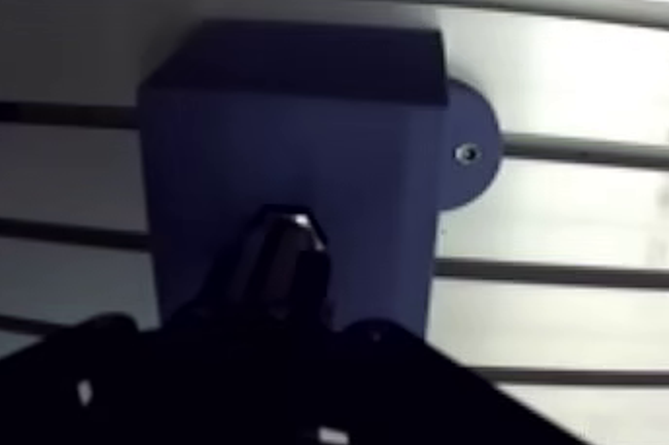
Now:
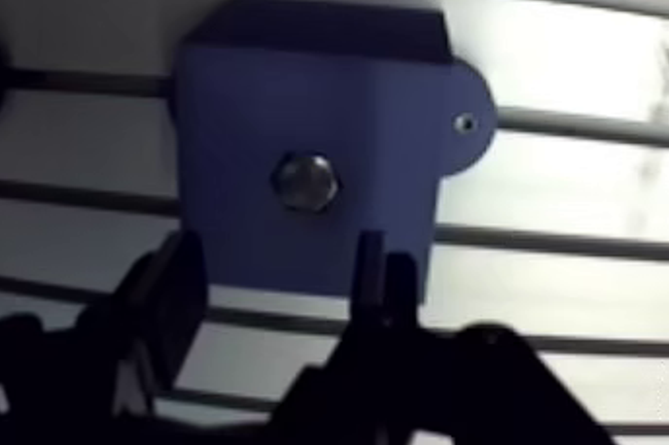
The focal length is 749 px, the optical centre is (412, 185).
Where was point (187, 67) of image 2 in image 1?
[149, 110]
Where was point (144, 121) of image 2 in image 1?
[122, 154]
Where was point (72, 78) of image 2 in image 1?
[47, 109]
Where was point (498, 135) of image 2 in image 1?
[505, 163]
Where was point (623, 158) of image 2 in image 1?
[642, 184]
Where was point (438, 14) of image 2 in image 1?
[435, 34]
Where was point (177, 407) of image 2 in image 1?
hidden
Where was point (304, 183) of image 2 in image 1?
[287, 239]
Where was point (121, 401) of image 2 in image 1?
moved
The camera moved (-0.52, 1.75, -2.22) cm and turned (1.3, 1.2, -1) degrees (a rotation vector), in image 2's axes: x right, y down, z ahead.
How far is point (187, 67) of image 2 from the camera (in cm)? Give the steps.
Same point in image 1: (149, 110)
Lens distortion: too large to triangulate
Estimated depth ≈ 19.1 cm
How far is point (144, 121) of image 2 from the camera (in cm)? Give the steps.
Same point in image 1: (122, 154)
Lens distortion: too large to triangulate
Estimated depth ≈ 27.2 cm
